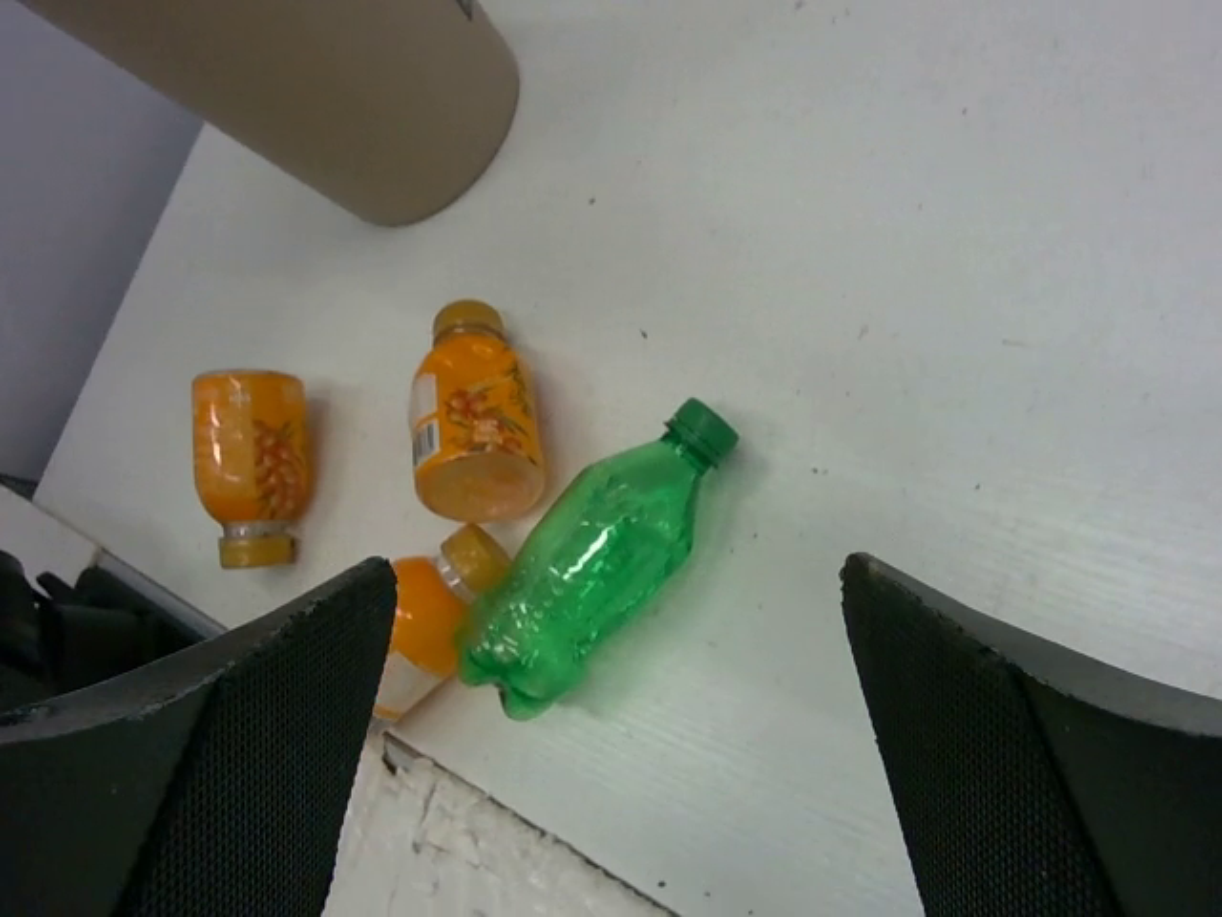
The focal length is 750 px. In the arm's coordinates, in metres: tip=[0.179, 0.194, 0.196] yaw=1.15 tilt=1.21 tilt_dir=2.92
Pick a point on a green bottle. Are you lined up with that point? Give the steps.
Green bottle: pixel (592, 564)
Going straight down, the gripper lands at: (836, 629)
Offset right in the picture ≈ -0.091 m
Offset up in the picture ≈ 0.028 m
Picture right, in the arm's axes = (cos(yaw), sin(yaw)) = (cos(1.15), sin(1.15)) = (0.408, 0.913)
Picture up, in the arm's axes = (-sin(yaw), cos(yaw)) = (-0.913, 0.408)
Move = offset right × picture right + offset up × picture up = -0.091 × (0.408, 0.913) + 0.028 × (-0.913, 0.408) = (-0.063, -0.072) m
Target = tip + move = (0.179, 0.194) + (-0.063, -0.072) = (0.116, 0.122) m
Length of the move = √((-0.063)² + (-0.072)²) = 0.096 m
Lined up (within 0.02 m)? 0.096 ≥ 0.02, so no
